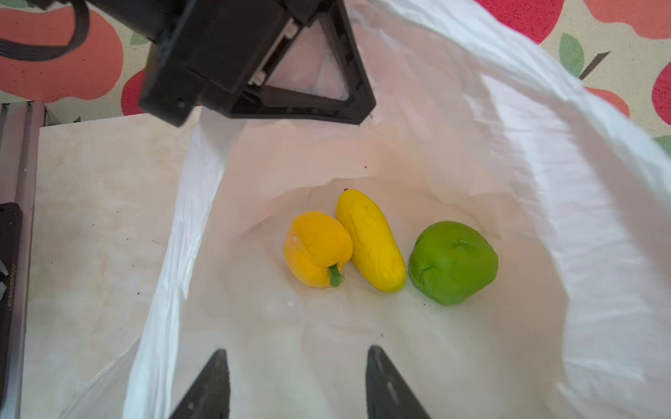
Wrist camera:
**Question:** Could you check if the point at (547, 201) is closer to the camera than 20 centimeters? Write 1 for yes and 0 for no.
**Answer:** 1

